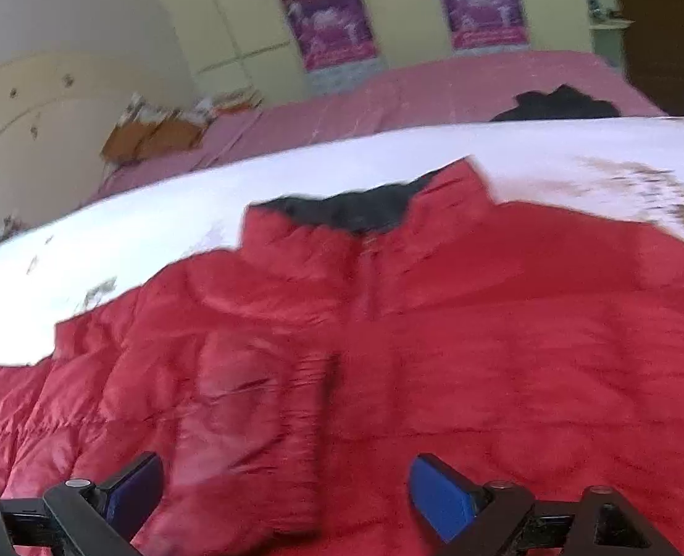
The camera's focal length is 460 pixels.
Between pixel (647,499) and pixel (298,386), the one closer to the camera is pixel (647,499).
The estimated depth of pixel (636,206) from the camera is 11.5 in.
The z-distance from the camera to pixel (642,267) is 9.0 in.
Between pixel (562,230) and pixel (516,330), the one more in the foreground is pixel (516,330).
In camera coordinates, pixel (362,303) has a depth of 10.0 in.
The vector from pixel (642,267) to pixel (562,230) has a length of 2.2 in.
